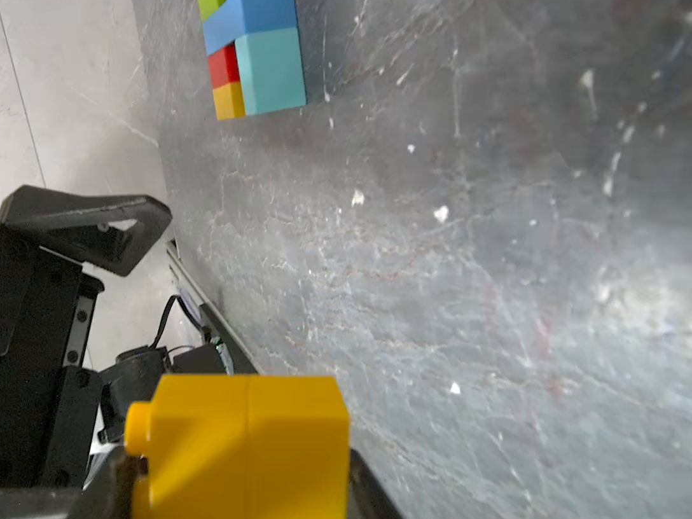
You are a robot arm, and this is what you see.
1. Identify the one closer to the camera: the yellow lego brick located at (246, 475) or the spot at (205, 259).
The yellow lego brick located at (246, 475) is closer.
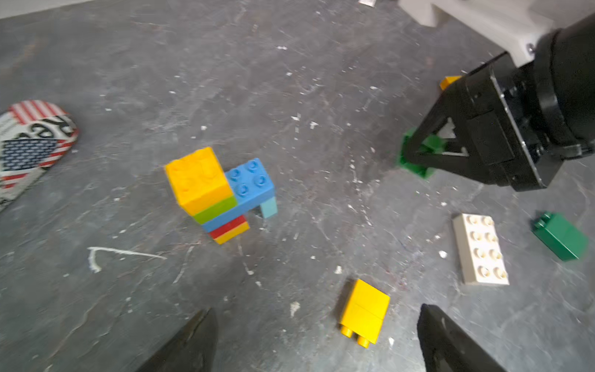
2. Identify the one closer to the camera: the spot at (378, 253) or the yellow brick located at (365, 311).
The yellow brick located at (365, 311) is closer.
